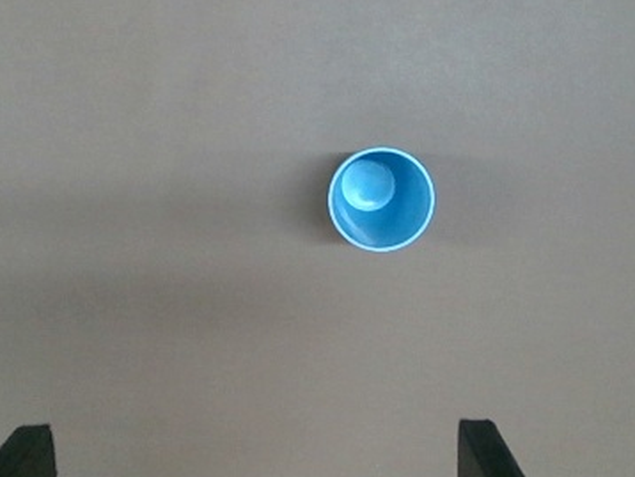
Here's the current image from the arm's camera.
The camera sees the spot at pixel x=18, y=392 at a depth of 649 mm.
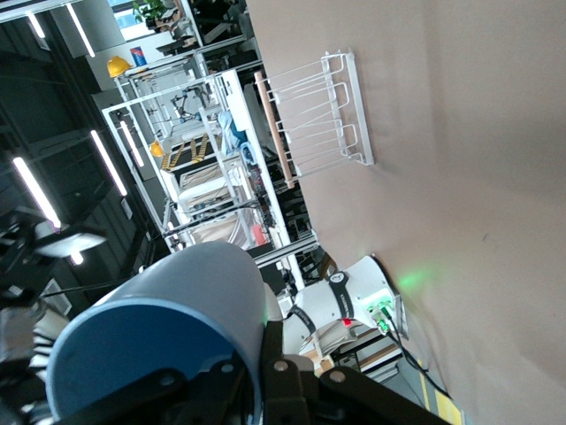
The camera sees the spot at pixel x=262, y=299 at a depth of 164 mm.
